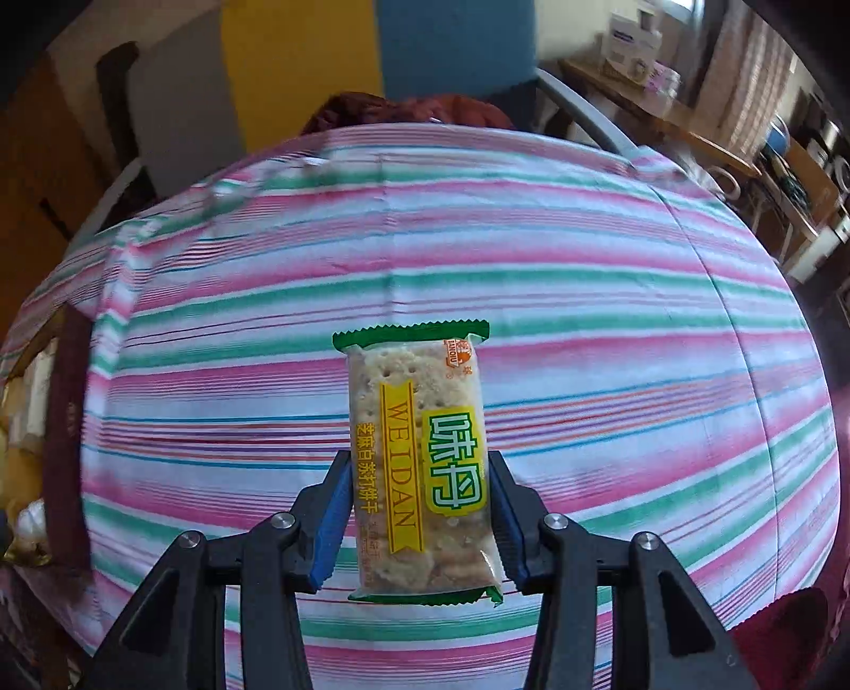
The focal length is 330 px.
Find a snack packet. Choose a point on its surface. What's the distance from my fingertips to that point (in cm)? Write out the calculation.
Where the fingertips would meet: pixel (420, 460), depth ≈ 12.9 cm
Snack packet: pixel (426, 544), depth ≈ 9.2 cm
Forward = object depth - fingertip depth = 9.2 - 12.9 = -3.7 cm
Right of the fingertips ≈ 0.1 cm
Down from the fingertips ≈ 1.8 cm
Straight-line distance = √(forward² + right² + down²) = √((-3.7)² + 0.1² + 1.8²) = 4.1 cm
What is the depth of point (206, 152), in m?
0.61
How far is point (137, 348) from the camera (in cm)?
22.6
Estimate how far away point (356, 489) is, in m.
0.10
